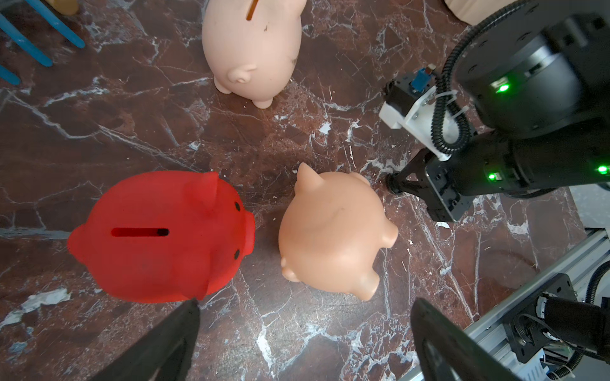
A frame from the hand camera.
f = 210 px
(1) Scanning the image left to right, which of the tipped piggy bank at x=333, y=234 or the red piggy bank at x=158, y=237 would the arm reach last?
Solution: the tipped piggy bank
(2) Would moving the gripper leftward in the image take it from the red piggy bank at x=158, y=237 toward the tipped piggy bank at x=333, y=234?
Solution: no
